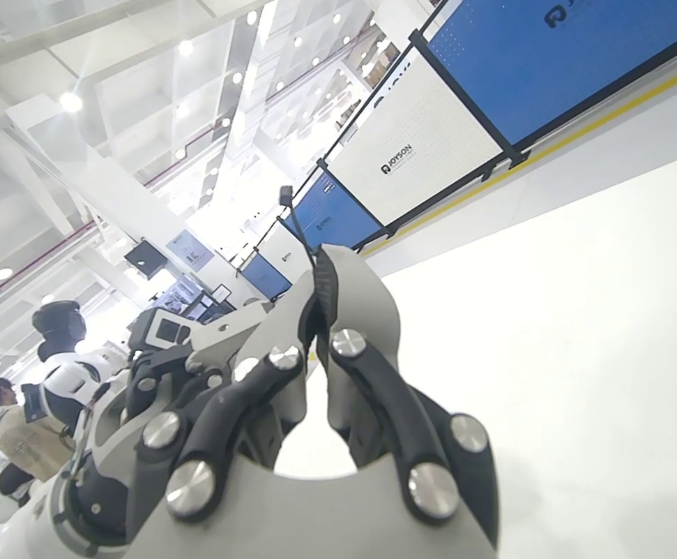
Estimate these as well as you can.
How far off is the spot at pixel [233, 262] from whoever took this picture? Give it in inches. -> Roughly 242 in.
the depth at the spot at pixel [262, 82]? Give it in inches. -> It's roughly 287 in from the lens.
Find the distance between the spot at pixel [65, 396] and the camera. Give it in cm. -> 125 cm or so.
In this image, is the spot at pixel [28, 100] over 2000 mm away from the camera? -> yes
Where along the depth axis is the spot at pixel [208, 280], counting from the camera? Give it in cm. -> Close to 554 cm.
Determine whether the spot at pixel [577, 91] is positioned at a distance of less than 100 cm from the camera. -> no
